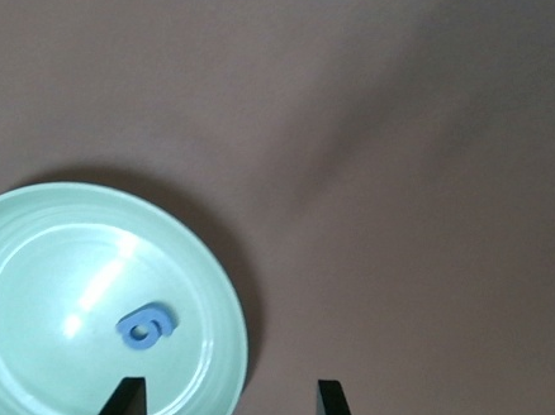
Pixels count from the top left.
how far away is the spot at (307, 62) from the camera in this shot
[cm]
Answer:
about 28.2 cm
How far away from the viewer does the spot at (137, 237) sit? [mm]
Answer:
about 292 mm
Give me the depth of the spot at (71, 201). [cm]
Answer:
about 28.0 cm
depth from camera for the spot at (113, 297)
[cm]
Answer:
about 30.2 cm
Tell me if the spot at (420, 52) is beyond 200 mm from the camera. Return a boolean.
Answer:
true
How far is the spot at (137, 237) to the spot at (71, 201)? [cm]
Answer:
about 4.3 cm
